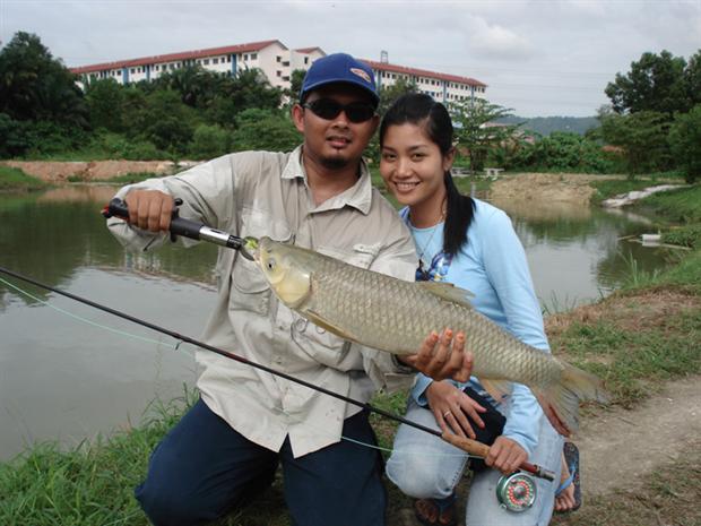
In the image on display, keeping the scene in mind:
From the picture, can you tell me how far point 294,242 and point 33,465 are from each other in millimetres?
1958

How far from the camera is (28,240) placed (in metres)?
14.6

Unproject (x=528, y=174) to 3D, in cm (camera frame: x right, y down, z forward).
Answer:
(1118, -554, 3919)

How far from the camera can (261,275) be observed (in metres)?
2.78

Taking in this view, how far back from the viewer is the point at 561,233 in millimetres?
19953

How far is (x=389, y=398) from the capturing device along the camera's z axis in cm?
405

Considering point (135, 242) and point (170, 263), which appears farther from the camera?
point (170, 263)

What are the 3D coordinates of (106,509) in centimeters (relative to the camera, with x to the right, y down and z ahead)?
(-111, 112, 284)

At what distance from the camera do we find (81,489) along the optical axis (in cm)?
294

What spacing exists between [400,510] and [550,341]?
2.94 metres

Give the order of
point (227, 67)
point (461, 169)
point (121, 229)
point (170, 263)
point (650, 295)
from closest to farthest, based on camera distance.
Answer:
point (121, 229) < point (650, 295) < point (170, 263) < point (461, 169) < point (227, 67)

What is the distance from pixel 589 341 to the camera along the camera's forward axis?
5.25 metres

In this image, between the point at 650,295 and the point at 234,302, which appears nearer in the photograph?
the point at 234,302

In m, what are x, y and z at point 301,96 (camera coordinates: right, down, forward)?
(-0.23, -0.78, 2.94)

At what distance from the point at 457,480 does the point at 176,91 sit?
6007 centimetres

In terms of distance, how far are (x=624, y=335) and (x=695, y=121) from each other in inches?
1011

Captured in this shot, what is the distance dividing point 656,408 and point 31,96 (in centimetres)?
5207

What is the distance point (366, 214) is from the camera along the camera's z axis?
2.92 metres

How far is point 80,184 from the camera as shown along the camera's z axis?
39.7 meters

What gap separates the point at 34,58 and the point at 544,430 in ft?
177

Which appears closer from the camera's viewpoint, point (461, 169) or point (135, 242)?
point (135, 242)

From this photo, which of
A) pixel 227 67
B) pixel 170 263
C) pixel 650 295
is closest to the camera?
pixel 650 295

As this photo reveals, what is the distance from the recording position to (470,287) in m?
2.82
